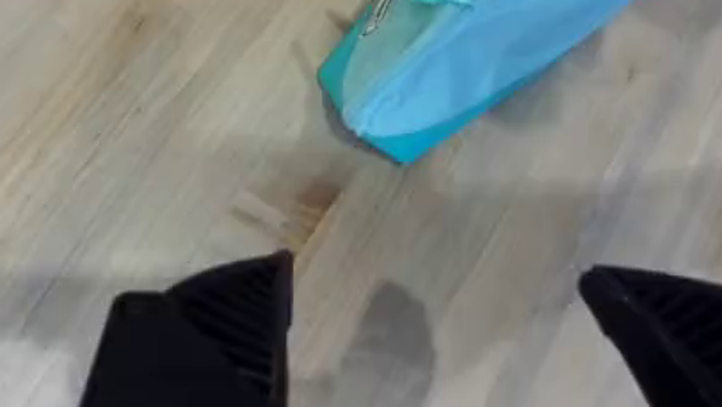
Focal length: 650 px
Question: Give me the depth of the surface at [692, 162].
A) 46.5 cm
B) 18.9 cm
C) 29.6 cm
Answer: A

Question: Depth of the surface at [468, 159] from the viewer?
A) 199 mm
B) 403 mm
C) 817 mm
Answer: B

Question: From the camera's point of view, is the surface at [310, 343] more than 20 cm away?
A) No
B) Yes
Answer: B

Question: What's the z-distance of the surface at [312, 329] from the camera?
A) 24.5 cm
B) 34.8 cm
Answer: B

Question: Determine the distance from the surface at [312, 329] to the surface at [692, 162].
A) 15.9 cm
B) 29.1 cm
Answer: B

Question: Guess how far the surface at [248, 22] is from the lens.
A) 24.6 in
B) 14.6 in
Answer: B

